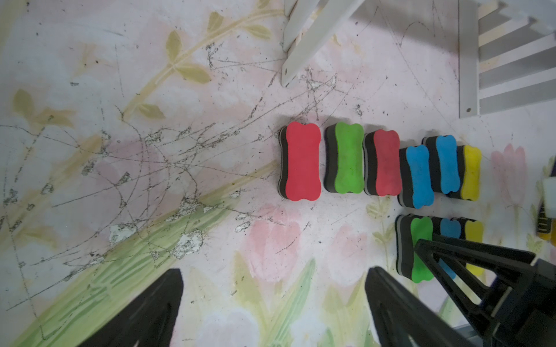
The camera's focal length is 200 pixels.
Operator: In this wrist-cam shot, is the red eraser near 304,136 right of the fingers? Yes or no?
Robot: yes
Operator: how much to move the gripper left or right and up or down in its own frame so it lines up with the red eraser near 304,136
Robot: 2.9 cm right / 2.9 cm up
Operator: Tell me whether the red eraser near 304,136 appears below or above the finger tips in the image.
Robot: above
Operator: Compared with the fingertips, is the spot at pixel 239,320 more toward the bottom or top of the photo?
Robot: bottom
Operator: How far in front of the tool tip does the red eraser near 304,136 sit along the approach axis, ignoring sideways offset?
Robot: 12.1 cm
